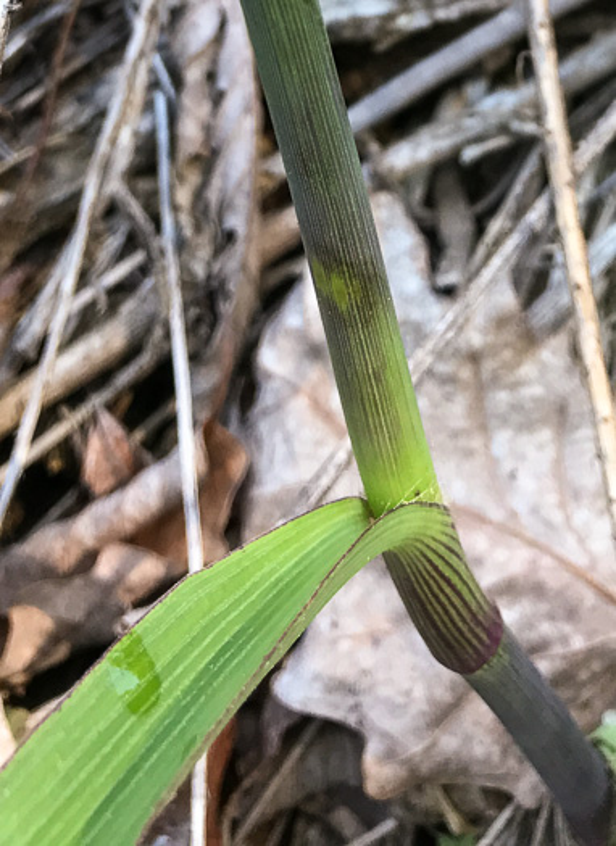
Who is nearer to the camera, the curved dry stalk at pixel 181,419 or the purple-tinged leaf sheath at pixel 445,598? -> The purple-tinged leaf sheath sits closer.
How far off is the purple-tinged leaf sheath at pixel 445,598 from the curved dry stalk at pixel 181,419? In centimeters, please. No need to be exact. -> Best guess: 4 cm.
